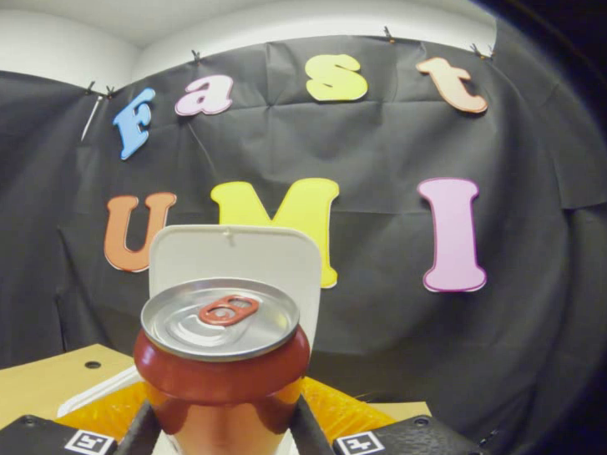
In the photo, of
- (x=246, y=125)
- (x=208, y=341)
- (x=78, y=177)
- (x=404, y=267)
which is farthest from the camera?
(x=78, y=177)

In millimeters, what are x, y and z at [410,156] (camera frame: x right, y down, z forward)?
(296, -216, 653)

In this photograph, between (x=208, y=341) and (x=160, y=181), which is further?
(x=160, y=181)

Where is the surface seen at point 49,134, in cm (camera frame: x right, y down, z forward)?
(-109.0, -56.3, 73.2)

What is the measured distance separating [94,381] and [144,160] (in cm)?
87.9

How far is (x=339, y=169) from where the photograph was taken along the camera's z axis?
27.12 inches

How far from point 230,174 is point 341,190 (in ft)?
1.051

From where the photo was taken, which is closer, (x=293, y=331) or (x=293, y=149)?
(x=293, y=331)

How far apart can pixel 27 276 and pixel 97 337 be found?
0.444 m

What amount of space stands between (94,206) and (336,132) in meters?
0.964

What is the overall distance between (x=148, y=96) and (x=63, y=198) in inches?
25.86

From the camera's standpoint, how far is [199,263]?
25.7 cm

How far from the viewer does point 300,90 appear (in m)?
0.754

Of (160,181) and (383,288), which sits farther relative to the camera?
(160,181)

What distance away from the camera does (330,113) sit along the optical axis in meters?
0.721

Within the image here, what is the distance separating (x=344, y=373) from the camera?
0.579 m

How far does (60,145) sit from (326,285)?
131.7 centimetres

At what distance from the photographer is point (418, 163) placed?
0.643 m

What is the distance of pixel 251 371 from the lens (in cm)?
6.6

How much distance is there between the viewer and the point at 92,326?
0.736m

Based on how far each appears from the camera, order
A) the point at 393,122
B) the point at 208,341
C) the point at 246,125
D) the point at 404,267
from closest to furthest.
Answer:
the point at 208,341
the point at 404,267
the point at 393,122
the point at 246,125

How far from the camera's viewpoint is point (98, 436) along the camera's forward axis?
0.039 m

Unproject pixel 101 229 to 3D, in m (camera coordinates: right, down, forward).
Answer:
(-0.768, -0.016, 0.812)
